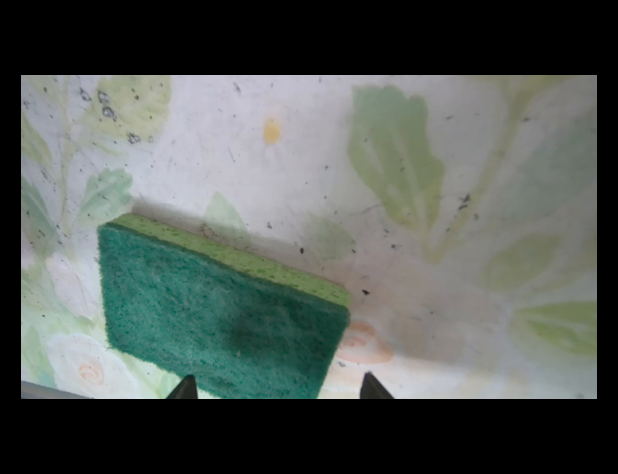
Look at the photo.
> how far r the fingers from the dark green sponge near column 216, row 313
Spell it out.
Four centimetres
